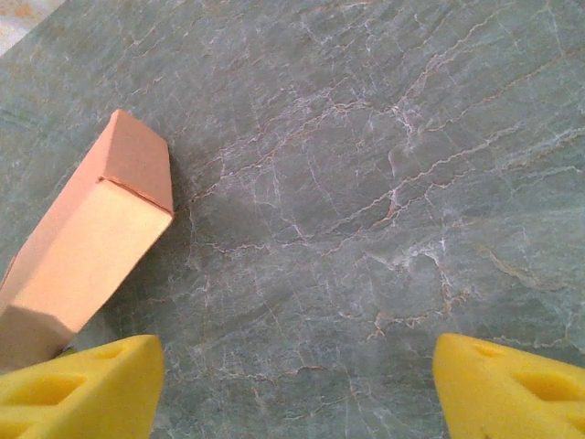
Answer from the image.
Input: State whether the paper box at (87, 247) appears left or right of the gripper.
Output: The answer is left.
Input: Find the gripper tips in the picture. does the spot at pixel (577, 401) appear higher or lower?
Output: The spot at pixel (577, 401) is lower in the picture.
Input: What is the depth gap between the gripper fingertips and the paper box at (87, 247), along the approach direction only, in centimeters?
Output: Around 9.3 centimeters forward.
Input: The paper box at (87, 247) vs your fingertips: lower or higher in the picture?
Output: The paper box at (87, 247) is higher in the picture.
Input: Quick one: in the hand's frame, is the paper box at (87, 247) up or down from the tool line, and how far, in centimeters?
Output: The gripper should go 2.4 centimeters down.
